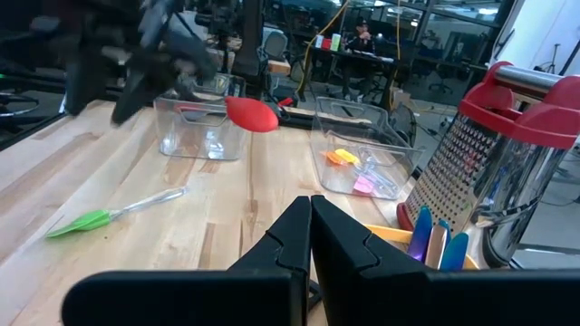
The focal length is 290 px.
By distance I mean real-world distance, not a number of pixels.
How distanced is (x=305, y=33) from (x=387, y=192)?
3.18 m

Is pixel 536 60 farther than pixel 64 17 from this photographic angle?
Yes

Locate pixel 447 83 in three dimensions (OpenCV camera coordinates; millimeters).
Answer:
(1887, -934, 3476)

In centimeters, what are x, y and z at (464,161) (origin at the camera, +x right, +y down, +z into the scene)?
(21.2, -0.1, 35.2)

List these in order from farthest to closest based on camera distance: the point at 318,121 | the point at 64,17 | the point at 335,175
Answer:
the point at 318,121 > the point at 335,175 > the point at 64,17

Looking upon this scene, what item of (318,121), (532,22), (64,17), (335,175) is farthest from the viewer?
(532,22)

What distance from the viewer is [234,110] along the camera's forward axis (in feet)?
1.44

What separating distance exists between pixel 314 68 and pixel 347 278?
3.61m

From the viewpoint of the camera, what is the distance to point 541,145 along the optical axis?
28.8 centimetres

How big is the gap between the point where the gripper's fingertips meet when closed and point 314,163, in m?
0.50

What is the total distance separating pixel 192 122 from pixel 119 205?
0.18 metres

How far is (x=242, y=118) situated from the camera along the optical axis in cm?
43.3

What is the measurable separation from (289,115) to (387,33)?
3022mm

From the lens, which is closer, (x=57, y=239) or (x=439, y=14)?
(x=57, y=239)

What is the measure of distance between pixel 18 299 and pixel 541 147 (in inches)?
19.83

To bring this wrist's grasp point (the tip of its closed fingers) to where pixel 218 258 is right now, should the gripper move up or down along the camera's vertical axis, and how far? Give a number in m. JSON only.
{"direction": "down", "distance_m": 0.090}

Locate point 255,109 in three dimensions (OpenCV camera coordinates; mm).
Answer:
(-49, -80, 441)

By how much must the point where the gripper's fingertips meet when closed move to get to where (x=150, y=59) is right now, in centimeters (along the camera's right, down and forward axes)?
(-14.6, -12.1, 18.2)

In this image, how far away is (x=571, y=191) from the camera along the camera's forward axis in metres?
3.10

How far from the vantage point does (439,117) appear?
3594 millimetres

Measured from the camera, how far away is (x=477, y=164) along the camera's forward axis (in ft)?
1.10

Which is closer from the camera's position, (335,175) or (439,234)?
(439,234)

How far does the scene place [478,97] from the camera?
14.25 inches

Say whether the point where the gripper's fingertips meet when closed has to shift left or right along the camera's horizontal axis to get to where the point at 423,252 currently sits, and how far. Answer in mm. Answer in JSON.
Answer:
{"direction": "right", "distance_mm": 125}

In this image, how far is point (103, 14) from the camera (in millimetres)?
296

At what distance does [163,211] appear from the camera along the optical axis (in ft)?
1.27

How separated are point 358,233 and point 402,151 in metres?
0.43
